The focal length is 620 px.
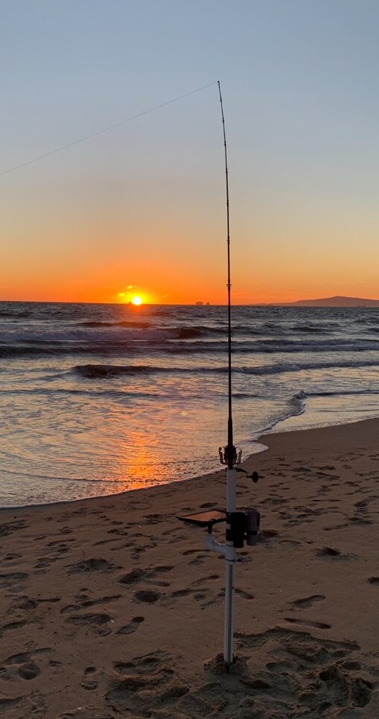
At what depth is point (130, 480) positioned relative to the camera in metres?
7.76

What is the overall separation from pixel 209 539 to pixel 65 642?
1.21 m

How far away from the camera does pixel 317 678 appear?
325 centimetres

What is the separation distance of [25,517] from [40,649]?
9.00 ft

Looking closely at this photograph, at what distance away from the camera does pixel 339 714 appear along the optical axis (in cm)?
298

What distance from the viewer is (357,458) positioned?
28.8 feet

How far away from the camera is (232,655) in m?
3.34

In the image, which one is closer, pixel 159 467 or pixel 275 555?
pixel 275 555

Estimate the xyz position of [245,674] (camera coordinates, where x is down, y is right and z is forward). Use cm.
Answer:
(166, 29, 327)

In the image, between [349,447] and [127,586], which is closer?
[127,586]

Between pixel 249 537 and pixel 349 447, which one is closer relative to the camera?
pixel 249 537

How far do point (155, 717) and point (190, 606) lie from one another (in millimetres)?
1095

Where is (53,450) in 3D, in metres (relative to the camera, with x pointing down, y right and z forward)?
(1.36, -2.02, 9.16)

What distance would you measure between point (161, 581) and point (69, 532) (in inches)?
60.1

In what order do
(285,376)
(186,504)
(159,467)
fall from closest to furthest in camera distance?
1. (186,504)
2. (159,467)
3. (285,376)

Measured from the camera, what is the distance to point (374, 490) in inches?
271

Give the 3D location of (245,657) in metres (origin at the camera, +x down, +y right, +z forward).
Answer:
(1.65, 0.31, 3.43)

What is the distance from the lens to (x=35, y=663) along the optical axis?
137 inches

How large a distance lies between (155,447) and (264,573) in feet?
16.9

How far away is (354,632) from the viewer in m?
3.69

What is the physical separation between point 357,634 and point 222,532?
2.05 m

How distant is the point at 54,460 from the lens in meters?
8.60

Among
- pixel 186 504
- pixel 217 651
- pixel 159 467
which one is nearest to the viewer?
pixel 217 651
